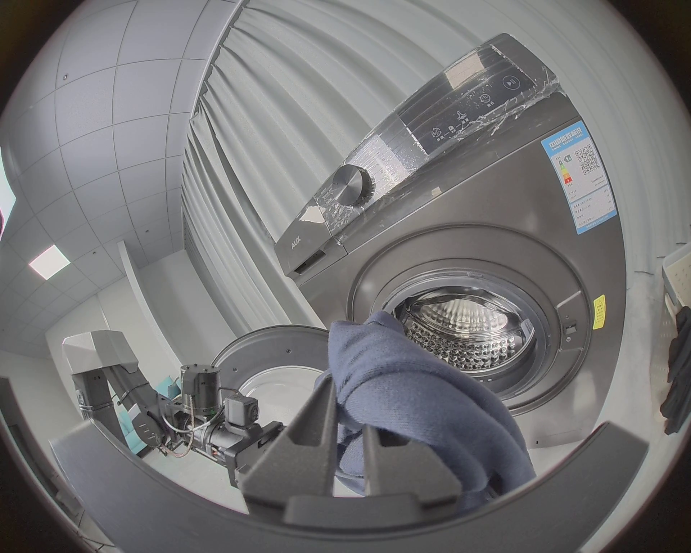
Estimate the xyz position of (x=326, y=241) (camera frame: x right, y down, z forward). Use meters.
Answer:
(-0.036, -0.060, 0.326)

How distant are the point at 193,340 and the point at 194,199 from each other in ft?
9.57

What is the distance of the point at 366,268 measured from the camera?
1.059 feet

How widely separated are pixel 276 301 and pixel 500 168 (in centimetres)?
138.4

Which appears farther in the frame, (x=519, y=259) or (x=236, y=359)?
(x=236, y=359)

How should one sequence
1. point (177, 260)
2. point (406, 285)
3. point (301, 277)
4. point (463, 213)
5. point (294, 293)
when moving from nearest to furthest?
point (463, 213)
point (406, 285)
point (301, 277)
point (294, 293)
point (177, 260)

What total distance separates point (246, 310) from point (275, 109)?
72.32 inches

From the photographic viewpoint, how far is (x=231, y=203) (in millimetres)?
1287

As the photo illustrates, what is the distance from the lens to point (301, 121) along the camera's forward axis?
80.1 cm

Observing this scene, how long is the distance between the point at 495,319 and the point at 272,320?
5.061 feet

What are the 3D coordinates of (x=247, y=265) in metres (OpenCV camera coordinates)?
(-0.785, -0.082, 1.373)

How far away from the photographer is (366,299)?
1.196 ft

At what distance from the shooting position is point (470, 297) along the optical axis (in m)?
0.51

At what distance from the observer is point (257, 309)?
5.447 feet

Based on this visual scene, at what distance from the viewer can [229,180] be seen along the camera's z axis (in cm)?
119.9

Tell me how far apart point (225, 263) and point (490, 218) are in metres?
2.03

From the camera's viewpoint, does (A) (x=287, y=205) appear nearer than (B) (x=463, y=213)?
No

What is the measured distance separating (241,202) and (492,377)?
163.4 centimetres

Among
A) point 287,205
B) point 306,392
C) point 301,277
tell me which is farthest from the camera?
point 287,205

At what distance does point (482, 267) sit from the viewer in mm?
215

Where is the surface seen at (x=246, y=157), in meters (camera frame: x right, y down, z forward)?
(-0.703, -0.832, 1.083)

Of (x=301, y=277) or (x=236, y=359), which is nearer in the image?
(x=236, y=359)

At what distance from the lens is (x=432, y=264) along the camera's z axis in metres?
0.26
